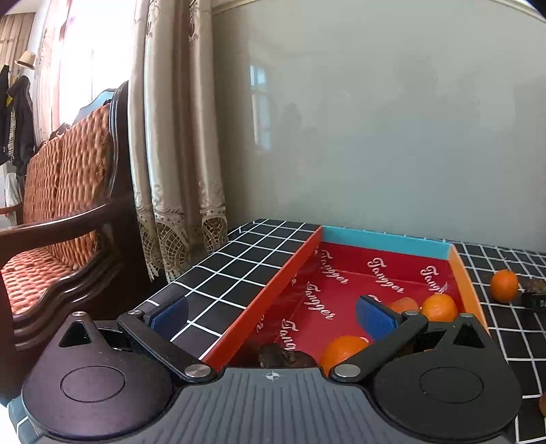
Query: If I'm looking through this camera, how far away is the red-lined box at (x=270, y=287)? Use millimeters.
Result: Roughly 196 millimeters.
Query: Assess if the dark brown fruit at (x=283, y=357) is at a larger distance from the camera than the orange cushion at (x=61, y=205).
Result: No.
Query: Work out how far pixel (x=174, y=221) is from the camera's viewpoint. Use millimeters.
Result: Roughly 510 millimeters.
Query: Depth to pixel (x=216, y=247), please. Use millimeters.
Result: Roughly 573 millimeters.
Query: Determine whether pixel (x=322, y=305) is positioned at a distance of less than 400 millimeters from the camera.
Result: Yes.
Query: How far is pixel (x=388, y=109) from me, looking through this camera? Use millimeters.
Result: Roughly 400 millimeters.
